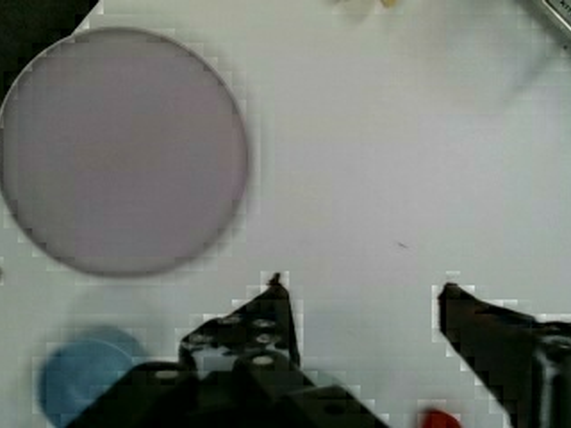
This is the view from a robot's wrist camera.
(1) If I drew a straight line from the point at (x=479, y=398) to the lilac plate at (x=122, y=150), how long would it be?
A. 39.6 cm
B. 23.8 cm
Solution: A.
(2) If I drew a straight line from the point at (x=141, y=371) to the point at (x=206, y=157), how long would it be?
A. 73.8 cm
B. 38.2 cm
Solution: B.
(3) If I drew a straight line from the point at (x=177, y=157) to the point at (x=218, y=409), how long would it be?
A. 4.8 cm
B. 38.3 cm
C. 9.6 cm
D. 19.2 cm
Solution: B.
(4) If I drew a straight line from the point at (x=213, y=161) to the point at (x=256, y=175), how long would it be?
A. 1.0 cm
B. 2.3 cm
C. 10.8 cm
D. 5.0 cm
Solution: D.
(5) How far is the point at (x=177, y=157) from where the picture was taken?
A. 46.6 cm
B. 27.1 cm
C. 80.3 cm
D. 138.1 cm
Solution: A.
